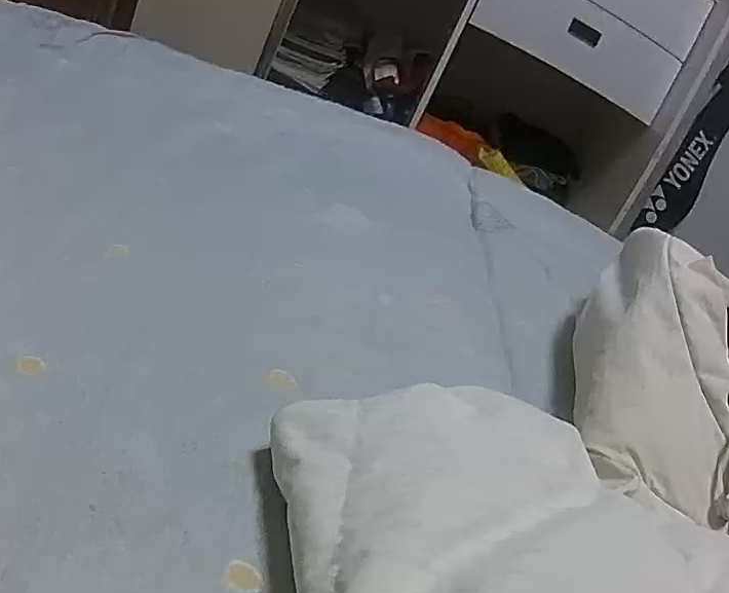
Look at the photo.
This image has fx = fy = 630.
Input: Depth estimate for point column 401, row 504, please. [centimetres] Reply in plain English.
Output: Approximately 19.2 cm.
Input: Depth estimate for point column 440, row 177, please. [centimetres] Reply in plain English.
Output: Approximately 73.6 cm.
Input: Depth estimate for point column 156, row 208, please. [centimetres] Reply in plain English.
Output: Approximately 40.3 cm.
